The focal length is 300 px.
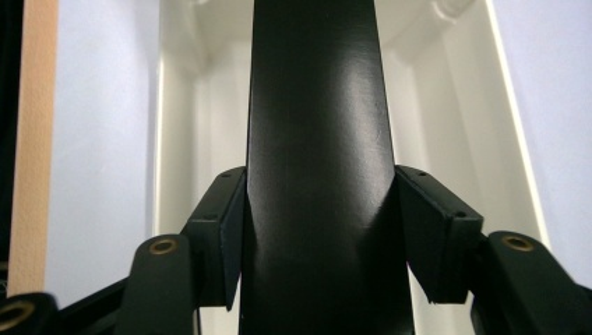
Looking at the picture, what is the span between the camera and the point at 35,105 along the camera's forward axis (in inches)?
8.17

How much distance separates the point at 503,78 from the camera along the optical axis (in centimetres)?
17.7

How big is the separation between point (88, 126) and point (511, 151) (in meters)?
0.272

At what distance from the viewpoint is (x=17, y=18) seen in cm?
21.8

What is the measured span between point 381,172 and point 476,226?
0.107 ft

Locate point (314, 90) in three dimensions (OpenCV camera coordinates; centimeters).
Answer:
(0.7, -2.6, 10.1)

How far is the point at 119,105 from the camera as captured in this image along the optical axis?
8.53 inches

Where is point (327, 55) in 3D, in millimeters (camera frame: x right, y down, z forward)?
(12, -41, 109)

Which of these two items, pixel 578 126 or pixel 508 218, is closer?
pixel 508 218

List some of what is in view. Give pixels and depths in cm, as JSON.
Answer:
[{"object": "bar", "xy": [314, 140], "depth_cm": 9.6}, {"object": "tray", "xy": [447, 90], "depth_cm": 22.0}]

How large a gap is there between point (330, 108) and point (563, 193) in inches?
11.24

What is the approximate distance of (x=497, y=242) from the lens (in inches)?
2.54

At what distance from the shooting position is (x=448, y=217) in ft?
0.221

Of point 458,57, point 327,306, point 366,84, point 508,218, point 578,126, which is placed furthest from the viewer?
point 578,126

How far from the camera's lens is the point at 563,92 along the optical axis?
0.949 feet

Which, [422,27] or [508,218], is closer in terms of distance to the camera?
[508,218]

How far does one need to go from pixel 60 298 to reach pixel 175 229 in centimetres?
8.2

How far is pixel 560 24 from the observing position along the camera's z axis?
0.306 meters
